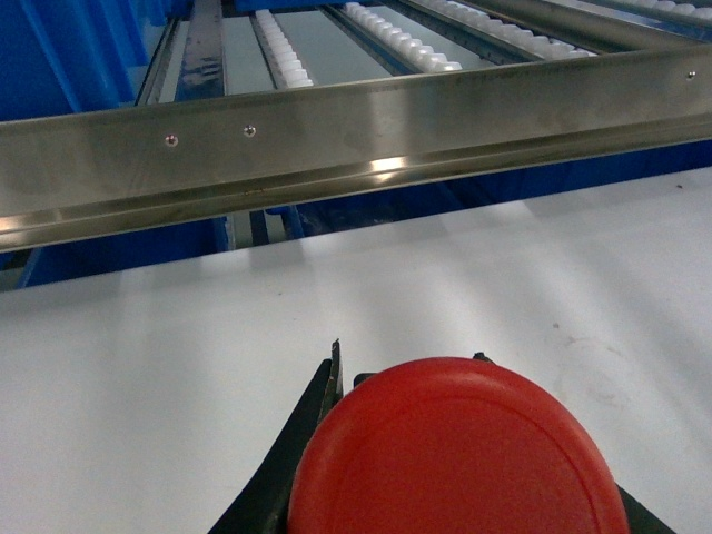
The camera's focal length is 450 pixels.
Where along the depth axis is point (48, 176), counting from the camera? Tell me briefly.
It's about 0.314 m away.
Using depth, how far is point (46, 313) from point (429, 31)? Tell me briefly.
Approximately 0.701 m.
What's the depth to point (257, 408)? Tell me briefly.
Around 0.345 m.
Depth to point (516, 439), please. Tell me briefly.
It's 0.057 m away.
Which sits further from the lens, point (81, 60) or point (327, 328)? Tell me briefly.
Point (327, 328) is the farther one.
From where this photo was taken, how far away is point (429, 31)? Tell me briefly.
0.763 m, roughly.
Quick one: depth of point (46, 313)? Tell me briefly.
Its depth is about 0.404 m.
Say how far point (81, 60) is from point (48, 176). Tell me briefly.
About 0.084 m apart.
